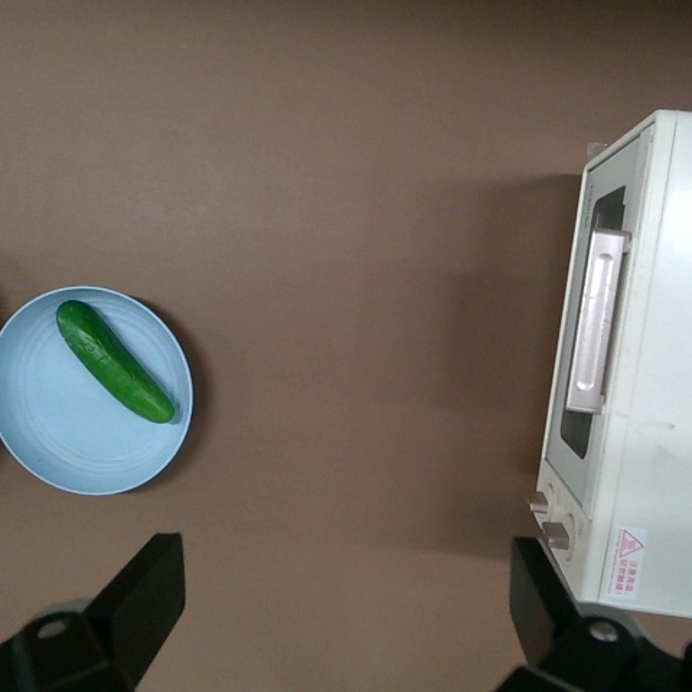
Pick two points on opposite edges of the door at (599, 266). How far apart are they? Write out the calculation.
Actual size ≈ 28.2 cm
Edge pixels: (567, 484), (617, 149)
Size in the image = sqrt((617 - 567)^2 + (484 - 149)^2) = 339 px
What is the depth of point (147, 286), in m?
0.598
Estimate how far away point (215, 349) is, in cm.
60.3
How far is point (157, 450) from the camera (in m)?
0.602
